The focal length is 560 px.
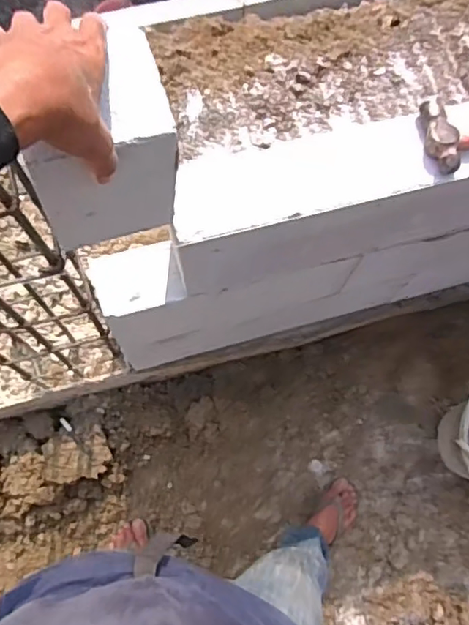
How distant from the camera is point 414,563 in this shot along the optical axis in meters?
1.27

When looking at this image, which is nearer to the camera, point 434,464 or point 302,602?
point 302,602

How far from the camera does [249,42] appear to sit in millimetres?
1576

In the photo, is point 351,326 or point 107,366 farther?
point 351,326

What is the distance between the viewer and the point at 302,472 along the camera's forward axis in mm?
1308

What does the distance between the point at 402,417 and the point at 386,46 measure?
87.3cm

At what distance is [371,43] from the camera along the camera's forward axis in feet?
4.71

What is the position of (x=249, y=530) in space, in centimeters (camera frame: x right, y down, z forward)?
(3.8, 53.7, 127.0)

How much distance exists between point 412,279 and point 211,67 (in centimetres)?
73.8

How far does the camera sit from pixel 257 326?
114.1 cm

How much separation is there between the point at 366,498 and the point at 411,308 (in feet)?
1.51

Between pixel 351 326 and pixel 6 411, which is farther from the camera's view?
pixel 351 326

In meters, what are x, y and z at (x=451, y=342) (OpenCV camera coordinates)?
(0.580, 0.094, 1.460)

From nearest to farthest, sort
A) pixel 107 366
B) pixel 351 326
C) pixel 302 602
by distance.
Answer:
1. pixel 302 602
2. pixel 107 366
3. pixel 351 326

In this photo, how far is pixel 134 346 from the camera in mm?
1120

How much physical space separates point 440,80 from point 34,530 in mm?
1401

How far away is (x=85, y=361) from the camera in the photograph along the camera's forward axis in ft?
3.89

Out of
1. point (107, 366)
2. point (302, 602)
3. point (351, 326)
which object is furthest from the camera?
point (351, 326)

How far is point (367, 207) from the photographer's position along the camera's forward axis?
71.5cm

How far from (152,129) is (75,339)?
2.345ft

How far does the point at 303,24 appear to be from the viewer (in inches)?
65.73

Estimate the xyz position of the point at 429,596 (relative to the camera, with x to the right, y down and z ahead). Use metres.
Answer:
(0.489, 0.718, 1.270)

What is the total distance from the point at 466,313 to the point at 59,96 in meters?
1.21
